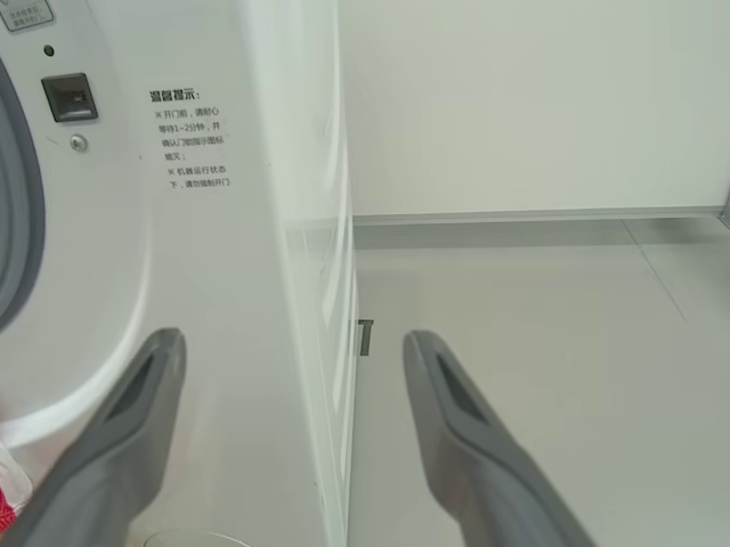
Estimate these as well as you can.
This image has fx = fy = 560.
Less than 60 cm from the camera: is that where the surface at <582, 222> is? no
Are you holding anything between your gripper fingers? No, there is nothing held between my gripper fingers.
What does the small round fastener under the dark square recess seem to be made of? It seems to be made of metal.
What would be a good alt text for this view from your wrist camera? Two grey gripper fingers reach toward the front of a white appliance with printed Chinese text, beside a pale floor and wall.
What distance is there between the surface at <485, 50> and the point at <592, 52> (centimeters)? The distance is about 14.9 cm.
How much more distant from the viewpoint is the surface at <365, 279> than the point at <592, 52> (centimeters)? My estimate is 13.8 cm.
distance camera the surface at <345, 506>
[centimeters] Around 55.7 cm.
